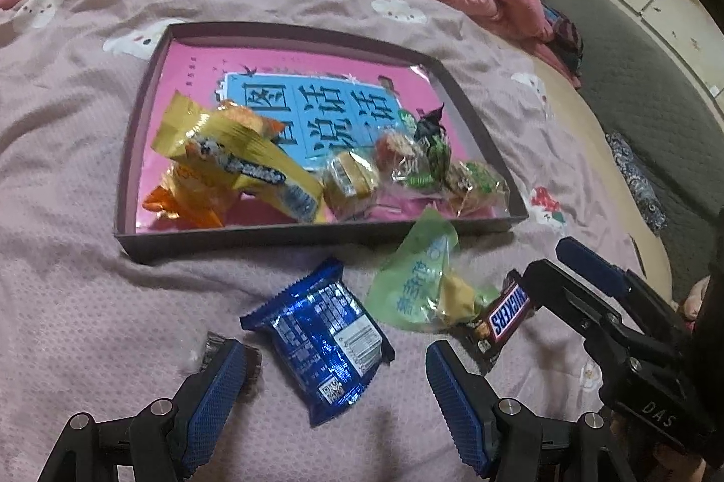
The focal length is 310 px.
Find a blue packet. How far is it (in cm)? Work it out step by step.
Location: (319, 338)
Opposite edges: (286, 287), (360, 397)
Span in pixels = √((360 - 286)² + (397 - 287)²) = 133 px
Actual span ≈ 7.0 cm
Distance from the camera = focal length · actual span / span in pixels = 310 · 7.0 / 133 = 16.3 cm
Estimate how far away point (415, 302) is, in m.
0.20
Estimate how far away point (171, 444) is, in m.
0.06
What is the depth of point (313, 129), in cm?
22.2
